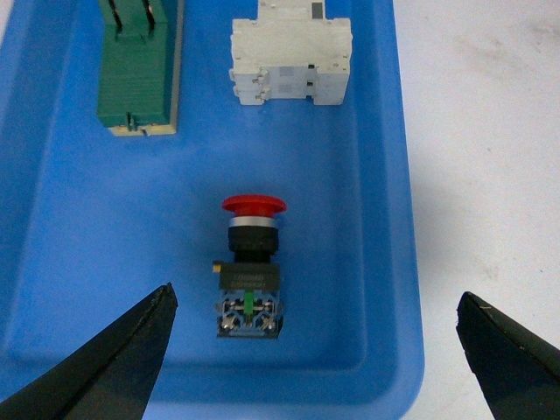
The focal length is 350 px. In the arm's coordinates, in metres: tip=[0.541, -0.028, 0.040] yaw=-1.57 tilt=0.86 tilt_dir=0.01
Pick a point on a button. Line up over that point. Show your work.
Button: at (250, 262)
Where the gripper would land: (293, 313)
Offset right in the image ≈ -0.024 m
Offset up in the image ≈ 0.025 m
Image right, in the arm's axes = (cos(yaw), sin(yaw)) = (cos(-1.57), sin(-1.57)) = (0.001, -1.000)
Image up, in the arm's axes = (-sin(yaw), cos(yaw)) = (1.000, 0.001)
Move = offset right × image right + offset up × image up = -0.024 × (0.001, -1.000) + 0.025 × (1.000, 0.001) = (0.025, 0.024) m
Goal = tip + move = (0.541, -0.028) + (0.025, 0.024) = (0.566, -0.004) m
Distance to move = √(0.025² + 0.024²) = 0.035 m
Lined up before moving (within 0.02 m)? 0.035 ≥ 0.02, so no
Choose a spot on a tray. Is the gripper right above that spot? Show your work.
Tray: at (70, 245)
Where the gripper would land: (293, 313)
Offset right in the image ≈ -0.144 m
Offset up in the image ≈ 0.040 m
Image right, in the arm's axes = (cos(yaw), sin(yaw)) = (cos(-1.57), sin(-1.57)) = (0.001, -1.000)
Image up, in the arm's axes = (-sin(yaw), cos(yaw)) = (1.000, 0.001)
Move = offset right × image right + offset up × image up = -0.144 × (0.001, -1.000) + 0.040 × (1.000, 0.001) = (0.040, 0.144) m
Goal = tip + move = (0.541, -0.028) + (0.040, 0.144) = (0.581, 0.116) m
Distance to move = √(0.040² + 0.144²) = 0.149 m
Lined up (within 0.02 m)? 0.149 ≥ 0.02, so no
